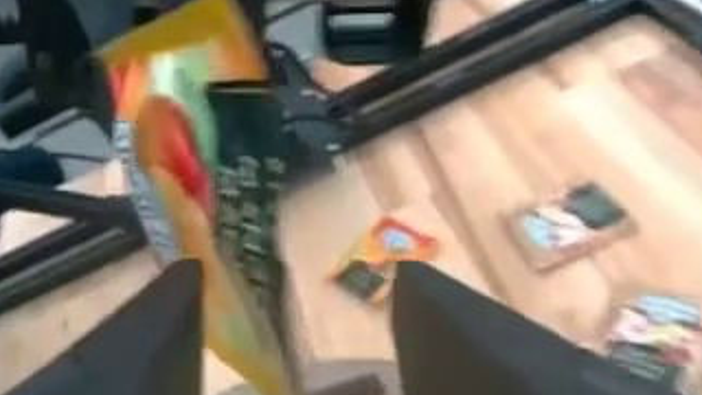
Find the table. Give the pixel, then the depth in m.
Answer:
[507,341], 0.081 m

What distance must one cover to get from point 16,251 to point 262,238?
2.400 ft

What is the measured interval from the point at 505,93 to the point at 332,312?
0.269 metres

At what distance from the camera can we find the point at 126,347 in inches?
2.82

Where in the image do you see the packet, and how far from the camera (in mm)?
[209, 187], 106 mm

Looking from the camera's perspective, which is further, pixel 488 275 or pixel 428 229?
pixel 428 229

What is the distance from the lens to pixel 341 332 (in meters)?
0.552

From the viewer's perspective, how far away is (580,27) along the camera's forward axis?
0.696 m

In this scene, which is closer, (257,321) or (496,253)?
(257,321)

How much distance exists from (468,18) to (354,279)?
1.136 feet

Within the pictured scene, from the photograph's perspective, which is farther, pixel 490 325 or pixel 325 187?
pixel 325 187

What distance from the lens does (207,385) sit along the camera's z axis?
55.4 centimetres

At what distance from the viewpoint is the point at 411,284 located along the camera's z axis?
0.101 m

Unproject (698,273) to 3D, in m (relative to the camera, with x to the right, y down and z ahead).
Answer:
(0.218, 0.048, 0.495)

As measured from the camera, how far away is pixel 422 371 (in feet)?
0.316

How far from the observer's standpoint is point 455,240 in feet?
1.903

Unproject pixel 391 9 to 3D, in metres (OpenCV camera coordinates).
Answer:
(0.012, -0.061, 0.236)

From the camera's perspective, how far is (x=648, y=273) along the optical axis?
506 millimetres

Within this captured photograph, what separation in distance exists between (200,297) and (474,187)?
53.5 cm
